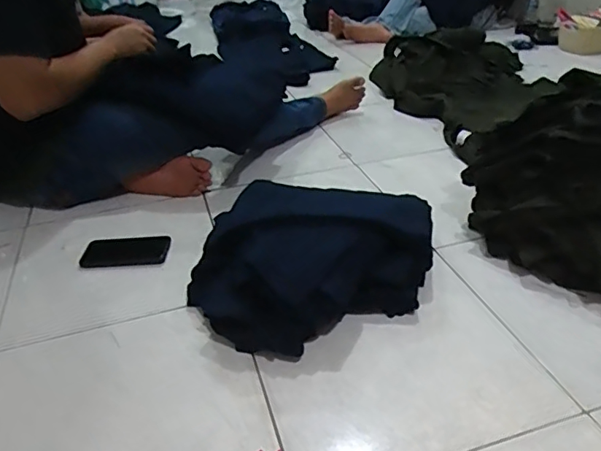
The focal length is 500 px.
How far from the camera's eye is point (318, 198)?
1.012m

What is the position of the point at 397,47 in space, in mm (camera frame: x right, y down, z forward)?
(342, -626, 1767)

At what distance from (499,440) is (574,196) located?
418 millimetres

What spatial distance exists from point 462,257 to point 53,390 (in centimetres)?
71.8

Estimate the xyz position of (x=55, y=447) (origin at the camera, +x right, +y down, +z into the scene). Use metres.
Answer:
(-0.316, 0.287, 0.651)

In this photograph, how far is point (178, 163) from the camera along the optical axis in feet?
3.835

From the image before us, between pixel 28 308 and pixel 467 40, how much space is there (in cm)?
161.3

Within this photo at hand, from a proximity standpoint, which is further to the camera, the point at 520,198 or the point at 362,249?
the point at 520,198

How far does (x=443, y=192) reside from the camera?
1.153 m

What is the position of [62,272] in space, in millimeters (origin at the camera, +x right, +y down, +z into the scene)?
(-446, 88, 942)

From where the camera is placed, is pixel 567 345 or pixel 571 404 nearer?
pixel 571 404

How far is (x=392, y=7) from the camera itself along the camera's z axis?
229.3 centimetres

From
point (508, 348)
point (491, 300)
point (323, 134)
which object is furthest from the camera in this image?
point (323, 134)

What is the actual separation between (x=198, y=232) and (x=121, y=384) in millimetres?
347

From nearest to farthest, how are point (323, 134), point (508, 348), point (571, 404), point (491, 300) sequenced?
point (571, 404)
point (508, 348)
point (491, 300)
point (323, 134)

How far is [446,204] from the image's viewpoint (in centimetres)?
110.8

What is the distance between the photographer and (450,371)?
73.3 cm

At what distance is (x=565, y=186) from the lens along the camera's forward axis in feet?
2.724

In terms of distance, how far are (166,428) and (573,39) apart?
202.6 cm

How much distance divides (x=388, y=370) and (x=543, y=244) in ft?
1.169

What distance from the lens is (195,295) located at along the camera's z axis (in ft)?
2.852

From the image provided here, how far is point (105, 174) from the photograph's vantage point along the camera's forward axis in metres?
1.189

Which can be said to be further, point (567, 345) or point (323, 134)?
point (323, 134)
